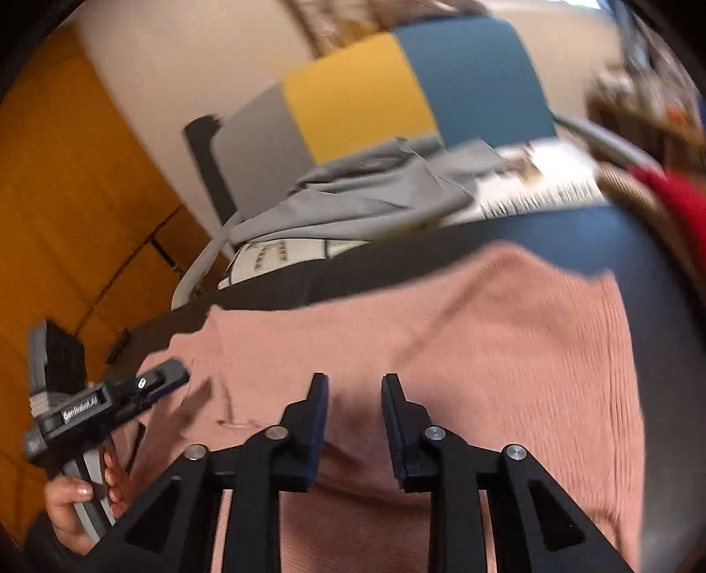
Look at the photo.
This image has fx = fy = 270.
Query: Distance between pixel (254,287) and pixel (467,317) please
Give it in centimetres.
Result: 34.4 centimetres or so.
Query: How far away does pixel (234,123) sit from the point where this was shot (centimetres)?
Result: Approximately 71.9 centimetres.
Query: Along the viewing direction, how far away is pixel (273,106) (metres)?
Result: Roughly 0.658 metres.
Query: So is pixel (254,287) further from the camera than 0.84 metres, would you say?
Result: No.
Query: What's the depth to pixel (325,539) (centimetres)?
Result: The camera is 10.7 centimetres from pixel (325,539).
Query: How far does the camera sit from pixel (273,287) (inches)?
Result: Its depth is about 15.3 inches.
